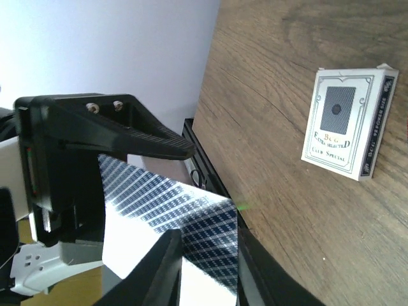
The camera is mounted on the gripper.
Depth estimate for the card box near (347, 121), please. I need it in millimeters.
210 millimetres
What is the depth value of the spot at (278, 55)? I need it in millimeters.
318 millimetres
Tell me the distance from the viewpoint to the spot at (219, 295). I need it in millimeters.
88 millimetres
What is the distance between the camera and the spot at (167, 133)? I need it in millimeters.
148 millimetres
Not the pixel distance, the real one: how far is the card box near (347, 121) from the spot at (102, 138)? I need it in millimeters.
194 millimetres
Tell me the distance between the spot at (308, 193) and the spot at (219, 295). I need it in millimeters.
219 millimetres
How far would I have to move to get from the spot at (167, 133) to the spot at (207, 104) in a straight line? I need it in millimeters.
388 millimetres
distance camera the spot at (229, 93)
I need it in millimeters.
437 millimetres
